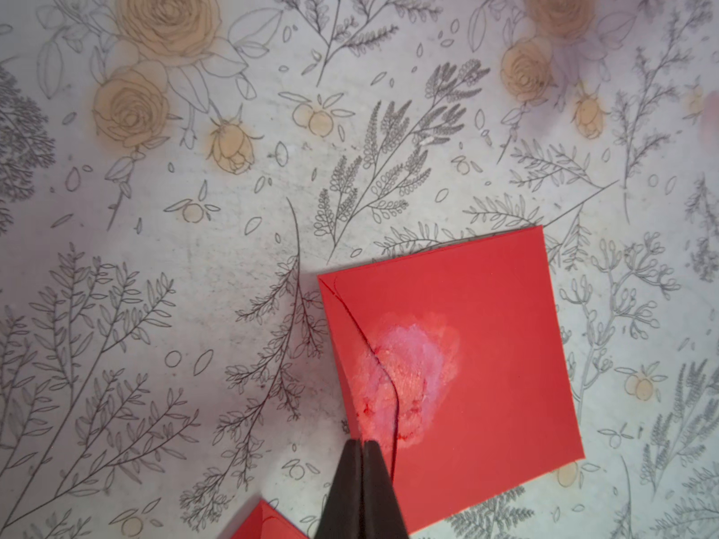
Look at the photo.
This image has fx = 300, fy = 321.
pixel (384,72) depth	13cm
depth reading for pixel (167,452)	12cm
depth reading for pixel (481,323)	13cm
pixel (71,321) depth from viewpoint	12cm
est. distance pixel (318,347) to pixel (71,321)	9cm
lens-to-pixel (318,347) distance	13cm
